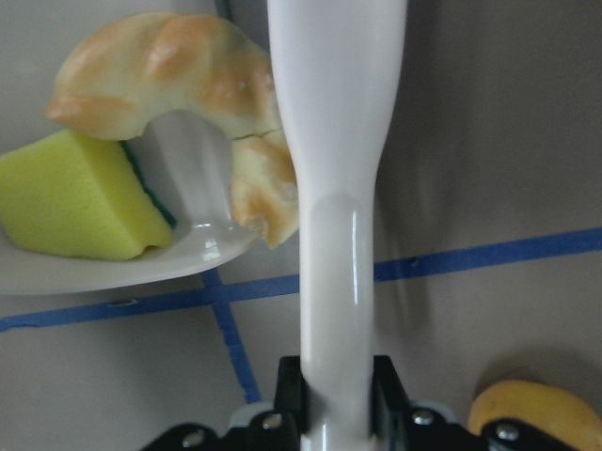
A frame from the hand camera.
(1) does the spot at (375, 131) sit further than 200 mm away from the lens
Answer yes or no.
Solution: No
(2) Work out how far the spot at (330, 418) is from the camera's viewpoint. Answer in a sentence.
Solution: The depth of the spot at (330, 418) is 13.6 cm.
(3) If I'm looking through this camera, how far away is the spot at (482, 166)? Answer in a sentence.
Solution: Seen from the camera, the spot at (482, 166) lies at a depth of 17.2 cm.
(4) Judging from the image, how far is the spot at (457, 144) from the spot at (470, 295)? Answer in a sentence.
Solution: The vector from the spot at (457, 144) to the spot at (470, 295) has a length of 6.8 cm.
